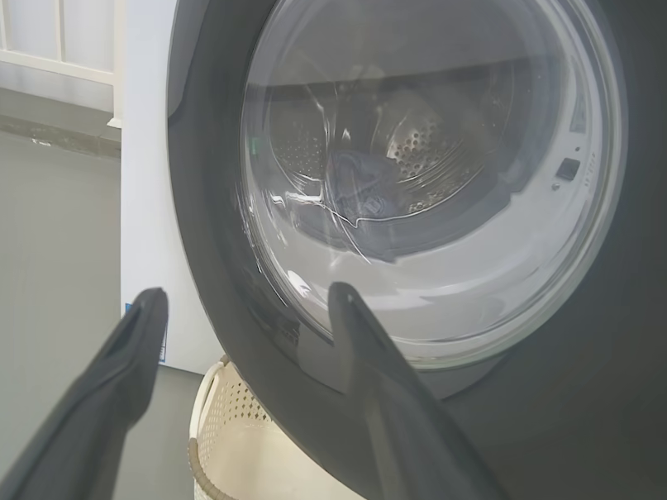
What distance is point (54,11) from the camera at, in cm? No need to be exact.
88 centimeters
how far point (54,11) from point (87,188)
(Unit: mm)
472 millimeters
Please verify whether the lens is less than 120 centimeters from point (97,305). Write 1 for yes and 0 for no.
1
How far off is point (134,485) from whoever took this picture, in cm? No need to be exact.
47 centimeters
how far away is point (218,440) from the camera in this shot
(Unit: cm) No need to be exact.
54 centimeters
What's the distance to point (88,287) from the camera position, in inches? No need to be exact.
28 inches
